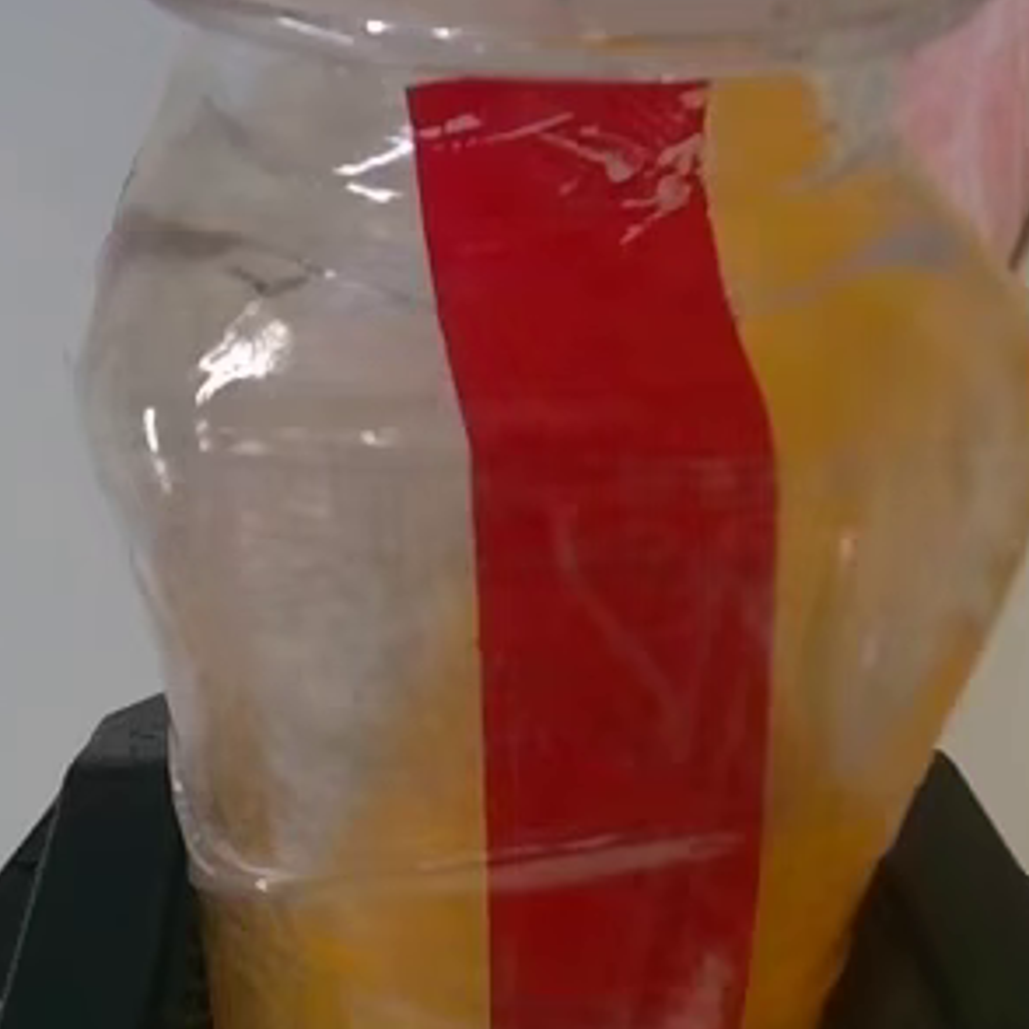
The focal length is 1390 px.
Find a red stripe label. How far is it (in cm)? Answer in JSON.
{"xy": [589, 736], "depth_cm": 6.1}
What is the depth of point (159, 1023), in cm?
6.1
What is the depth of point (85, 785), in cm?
7.4
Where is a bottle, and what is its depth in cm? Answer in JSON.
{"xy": [600, 628], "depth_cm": 5.9}
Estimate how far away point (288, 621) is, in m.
0.06
